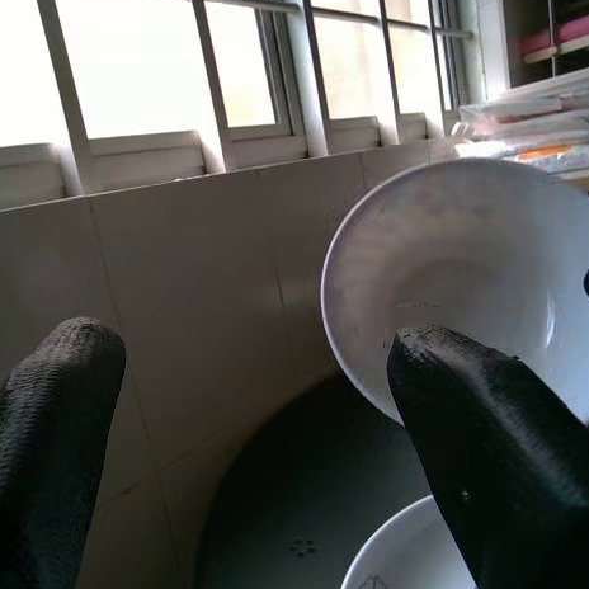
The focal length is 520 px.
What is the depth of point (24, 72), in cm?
46.5
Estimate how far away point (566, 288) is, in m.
0.248
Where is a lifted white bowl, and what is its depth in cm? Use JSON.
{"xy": [463, 279], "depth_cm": 27.1}
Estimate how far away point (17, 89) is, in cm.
46.2
